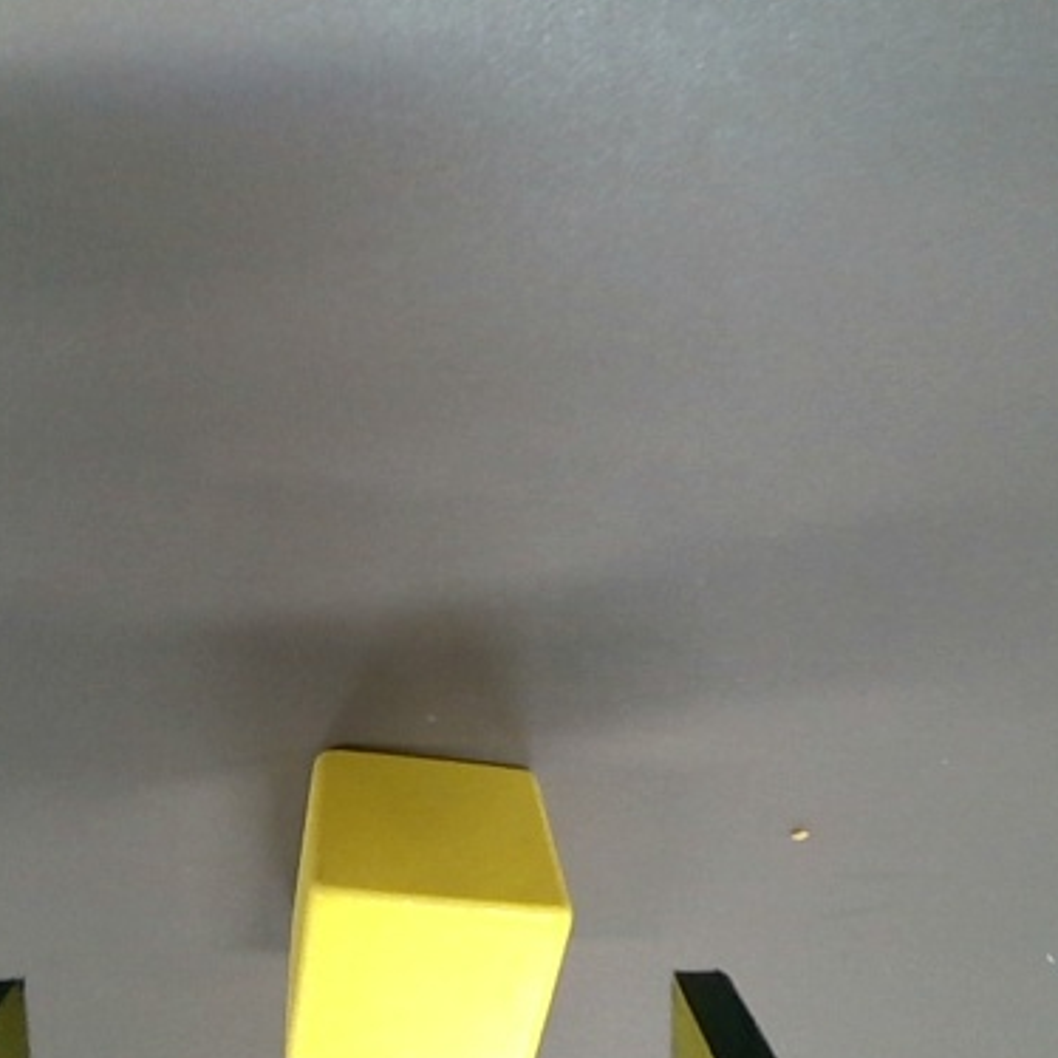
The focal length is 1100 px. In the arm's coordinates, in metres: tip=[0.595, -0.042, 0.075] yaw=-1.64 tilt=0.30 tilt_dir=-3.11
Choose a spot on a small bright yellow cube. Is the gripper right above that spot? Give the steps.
Small bright yellow cube: at (431, 889)
Going straight down, the gripper lands at: (357, 721)
Gap right in the image: about 0.014 m
Gap up in the image: about -0.011 m
Image right, in the arm's axes = (cos(yaw), sin(yaw)) = (cos(-1.64), sin(-1.64)) = (-0.069, -0.998)
Image up, in the arm's axes = (-sin(yaw), cos(yaw)) = (0.998, -0.069)
Move = gap right * image right + gap up * image up = 0.014 * (-0.069, -0.998) + (-0.011) * (0.998, -0.069) = (-0.012, -0.013) m
Goal = tip + move = (0.595, -0.042) + (-0.012, -0.013) = (0.583, -0.055) m
Length of the move = sqrt((-0.012)^2 + (-0.013)^2) = 0.018 m
Lined up (within 0.02 m)? 0.018 < 0.02, so yes
